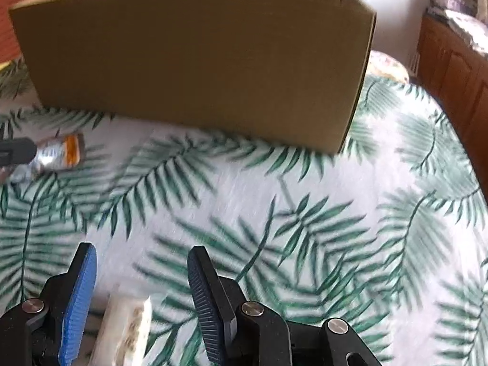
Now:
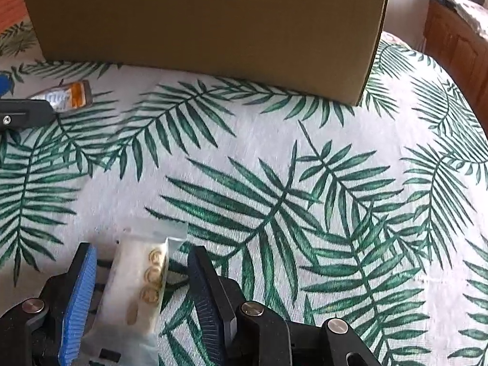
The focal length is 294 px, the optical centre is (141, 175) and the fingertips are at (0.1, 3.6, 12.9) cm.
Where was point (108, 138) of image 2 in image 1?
[100, 196]
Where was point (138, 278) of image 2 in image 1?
[124, 330]
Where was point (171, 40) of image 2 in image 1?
[160, 95]
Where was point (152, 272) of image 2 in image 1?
[136, 325]
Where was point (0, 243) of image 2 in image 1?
[5, 291]
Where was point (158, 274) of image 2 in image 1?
[141, 327]
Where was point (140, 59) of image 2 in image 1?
[132, 111]
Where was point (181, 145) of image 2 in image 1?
[166, 204]
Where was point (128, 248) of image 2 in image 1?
[117, 304]
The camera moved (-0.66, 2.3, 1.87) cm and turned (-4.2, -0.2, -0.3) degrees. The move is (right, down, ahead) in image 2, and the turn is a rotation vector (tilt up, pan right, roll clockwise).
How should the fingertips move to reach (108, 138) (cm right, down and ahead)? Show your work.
Same point in image 1: (100, 196)
Lens distortion: small
With the camera's turn undone = (100, 196) rotated by (4.2, 0.2, 0.3) degrees = (101, 174)
Parallax in y = 174 - 138 = 36 px
Pixels from centre = 174 - 175 = -1 px
Depth = (focal length * move down - pixels from centre * move ahead) / parallax = (294 * 2.3 - (-1) * 1.87) / 36 = (676.2 - (-1.87)) / 36 = 678.07 / 36 = 18.8 cm
Right of the camera = (x - centre x) * depth / focal length = (108 - 141) * 18.8 / 294 = -2.1 cm
Down from the camera = (y - centre y) * depth / focal length = (138 - 175) * 18.8 / 294 = -2.4 cm
From the fingertips = (right, down, depth) - fingertips = (-2.1, -2.4, 18.8) - (0.1, 3.6, 12.9) = (-2.2, -6.0, 5.9) cm
Is that point where the fingertips would close? no
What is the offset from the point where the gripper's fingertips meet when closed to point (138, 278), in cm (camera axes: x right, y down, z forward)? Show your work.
Same point in image 1: (124, 330)
Lens distortion: too large to triangulate
Depth by eye ~ 11.1 cm
Right of the camera ~ -0.1 cm
Down from the camera ~ 4.1 cm
From the fingertips = (right, down, depth) - fingertips = (-0.1, 4.1, 11.1) - (0.1, 3.6, 12.9) = (-0.2, 0.5, -1.8) cm
Is that point where the fingertips would close? yes
